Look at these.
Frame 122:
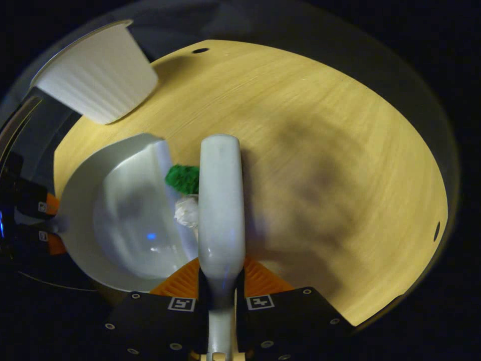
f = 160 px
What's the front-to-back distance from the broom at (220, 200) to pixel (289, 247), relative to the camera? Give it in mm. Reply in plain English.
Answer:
Approximately 36 millimetres.
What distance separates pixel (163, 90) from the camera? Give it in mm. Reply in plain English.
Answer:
It's about 244 millimetres away.
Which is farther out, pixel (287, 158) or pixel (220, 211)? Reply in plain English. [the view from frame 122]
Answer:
Pixel (287, 158), it's more distant.
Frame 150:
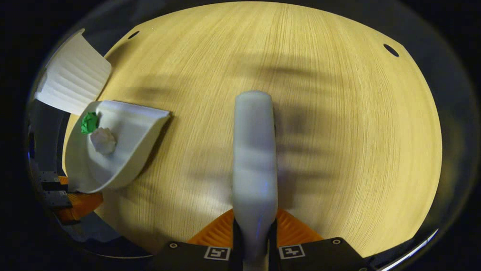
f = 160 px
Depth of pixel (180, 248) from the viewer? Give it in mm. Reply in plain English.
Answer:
Pixel (180, 248) sits about 62 millimetres away.
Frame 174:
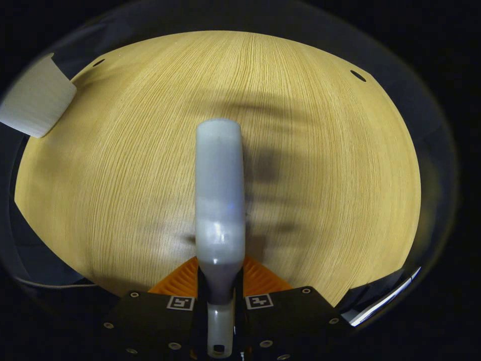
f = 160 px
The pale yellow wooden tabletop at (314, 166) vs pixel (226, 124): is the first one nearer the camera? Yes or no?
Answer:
no
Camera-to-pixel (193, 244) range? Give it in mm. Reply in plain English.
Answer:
About 135 millimetres from the camera.
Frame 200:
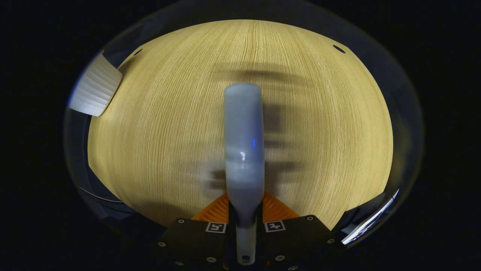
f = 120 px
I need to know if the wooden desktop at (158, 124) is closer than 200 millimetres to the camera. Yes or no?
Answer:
yes
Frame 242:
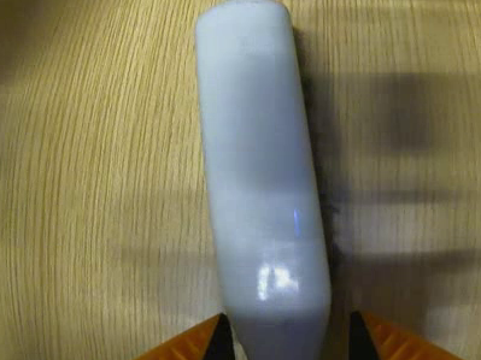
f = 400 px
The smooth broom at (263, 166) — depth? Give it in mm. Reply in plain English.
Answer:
116 millimetres from the camera.
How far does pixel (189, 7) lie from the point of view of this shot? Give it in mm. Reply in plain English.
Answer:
Pixel (189, 7) sits about 169 millimetres away.
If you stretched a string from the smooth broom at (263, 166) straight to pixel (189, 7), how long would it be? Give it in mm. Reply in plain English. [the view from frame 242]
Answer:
approx 109 millimetres
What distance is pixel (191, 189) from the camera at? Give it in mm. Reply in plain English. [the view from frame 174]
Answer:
It's roughly 144 millimetres from the lens.
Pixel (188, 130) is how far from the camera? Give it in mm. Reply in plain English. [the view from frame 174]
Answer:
Roughly 154 millimetres.
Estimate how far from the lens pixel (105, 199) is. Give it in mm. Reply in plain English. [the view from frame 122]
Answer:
It's 176 millimetres away.
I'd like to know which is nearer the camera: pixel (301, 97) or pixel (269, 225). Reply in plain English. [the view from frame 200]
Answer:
That would be pixel (269, 225).
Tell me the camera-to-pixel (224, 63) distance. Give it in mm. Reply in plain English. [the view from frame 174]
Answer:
Pixel (224, 63) sits about 179 millimetres away.
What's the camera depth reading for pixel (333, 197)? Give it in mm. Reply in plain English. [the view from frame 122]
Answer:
161 millimetres, roughly.
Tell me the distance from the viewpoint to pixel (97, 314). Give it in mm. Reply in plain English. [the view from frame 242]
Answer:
Its depth is about 167 millimetres.
